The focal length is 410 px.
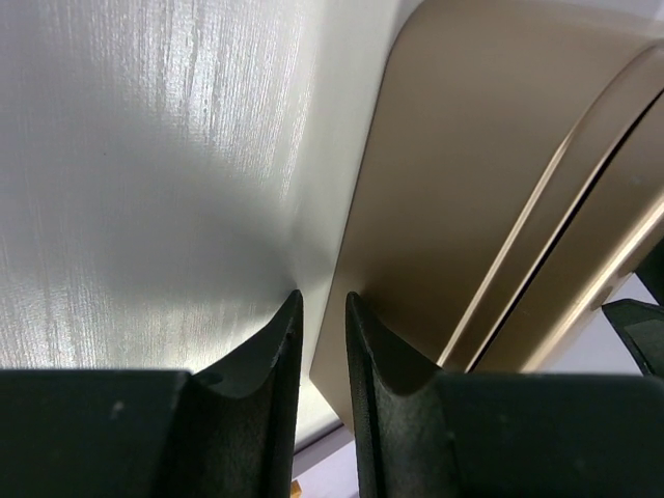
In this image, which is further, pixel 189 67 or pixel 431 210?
pixel 431 210

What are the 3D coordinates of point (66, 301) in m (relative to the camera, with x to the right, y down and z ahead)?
(-0.062, 0.012, 0.094)

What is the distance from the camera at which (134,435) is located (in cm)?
3.1

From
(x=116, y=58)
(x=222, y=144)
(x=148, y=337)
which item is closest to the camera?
(x=116, y=58)

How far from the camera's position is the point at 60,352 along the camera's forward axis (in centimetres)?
10.1

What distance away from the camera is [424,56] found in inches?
4.07

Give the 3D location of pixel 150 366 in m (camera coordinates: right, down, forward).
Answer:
(-0.056, 0.036, 0.126)

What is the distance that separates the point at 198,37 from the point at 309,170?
0.05 metres

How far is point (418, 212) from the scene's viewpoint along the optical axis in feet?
0.38

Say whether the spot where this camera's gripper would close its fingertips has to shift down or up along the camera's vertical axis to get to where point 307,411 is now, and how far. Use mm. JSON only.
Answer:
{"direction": "down", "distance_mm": 72}

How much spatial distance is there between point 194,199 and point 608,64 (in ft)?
0.31

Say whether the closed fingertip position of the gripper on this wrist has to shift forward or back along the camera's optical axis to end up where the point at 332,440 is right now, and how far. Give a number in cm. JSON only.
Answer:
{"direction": "forward", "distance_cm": 13.0}

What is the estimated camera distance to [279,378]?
75 mm

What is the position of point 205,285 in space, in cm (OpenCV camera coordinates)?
(-3.7, 1.0, 12.0)

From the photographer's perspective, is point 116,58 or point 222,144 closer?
point 116,58

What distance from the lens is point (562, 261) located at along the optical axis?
0.306ft

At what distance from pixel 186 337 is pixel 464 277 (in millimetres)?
86

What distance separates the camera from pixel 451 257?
111 millimetres

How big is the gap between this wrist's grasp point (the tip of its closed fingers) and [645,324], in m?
0.15

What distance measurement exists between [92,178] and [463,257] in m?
0.09

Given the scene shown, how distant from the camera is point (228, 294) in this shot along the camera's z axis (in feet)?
0.42

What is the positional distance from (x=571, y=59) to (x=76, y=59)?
9.6 centimetres

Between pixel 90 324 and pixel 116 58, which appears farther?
pixel 90 324

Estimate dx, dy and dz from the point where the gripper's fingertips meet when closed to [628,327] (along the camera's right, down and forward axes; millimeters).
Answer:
(139, 17, 35)

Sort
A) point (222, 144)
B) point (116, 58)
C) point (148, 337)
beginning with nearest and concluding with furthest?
point (116, 58) → point (222, 144) → point (148, 337)

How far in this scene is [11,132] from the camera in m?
0.07

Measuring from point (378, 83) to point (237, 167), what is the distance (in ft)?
0.15
